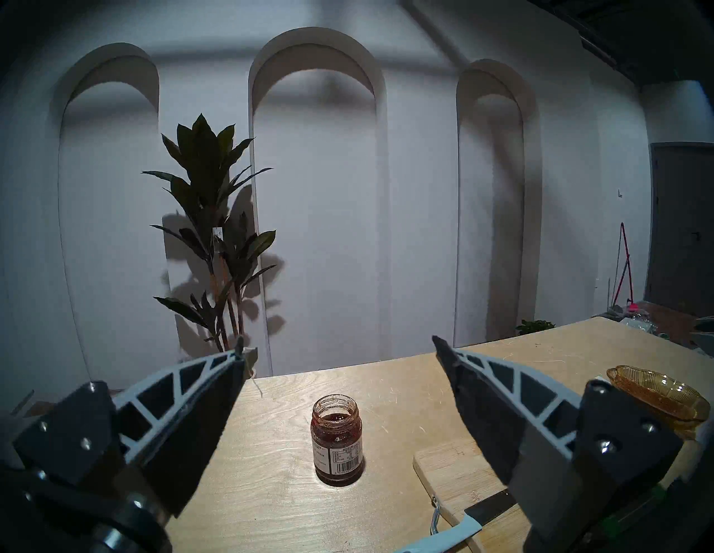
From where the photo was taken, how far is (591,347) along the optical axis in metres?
0.543

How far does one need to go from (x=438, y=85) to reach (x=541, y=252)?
1468 mm

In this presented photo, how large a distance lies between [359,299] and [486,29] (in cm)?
221.5

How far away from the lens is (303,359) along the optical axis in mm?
1883

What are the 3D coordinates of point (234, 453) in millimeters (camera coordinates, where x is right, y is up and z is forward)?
(-152, -236, 324)

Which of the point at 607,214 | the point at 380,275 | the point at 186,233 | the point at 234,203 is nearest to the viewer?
the point at 186,233

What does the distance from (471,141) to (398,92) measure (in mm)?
733

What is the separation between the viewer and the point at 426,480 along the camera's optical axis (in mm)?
266

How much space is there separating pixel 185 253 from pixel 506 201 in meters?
2.321

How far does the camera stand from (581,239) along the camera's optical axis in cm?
211.5

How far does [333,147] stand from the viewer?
170.8cm

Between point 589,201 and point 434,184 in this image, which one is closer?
point 434,184

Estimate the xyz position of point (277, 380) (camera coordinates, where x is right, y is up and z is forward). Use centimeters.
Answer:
(-13.8, -19.9, 49.7)

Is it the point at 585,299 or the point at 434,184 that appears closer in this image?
the point at 434,184

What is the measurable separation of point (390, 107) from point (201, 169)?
1139 mm

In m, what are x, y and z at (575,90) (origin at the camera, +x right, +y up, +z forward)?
(1.992, 1.628, 1.896)

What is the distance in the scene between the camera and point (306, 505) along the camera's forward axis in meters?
0.255

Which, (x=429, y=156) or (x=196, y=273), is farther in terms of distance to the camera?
(x=429, y=156)

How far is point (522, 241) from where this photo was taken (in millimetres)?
2173

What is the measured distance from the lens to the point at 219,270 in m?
1.419

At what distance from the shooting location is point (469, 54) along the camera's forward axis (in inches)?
63.86

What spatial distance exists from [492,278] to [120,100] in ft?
9.642

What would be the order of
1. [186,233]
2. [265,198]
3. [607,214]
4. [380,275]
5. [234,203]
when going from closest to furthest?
1. [186,233]
2. [234,203]
3. [265,198]
4. [380,275]
5. [607,214]
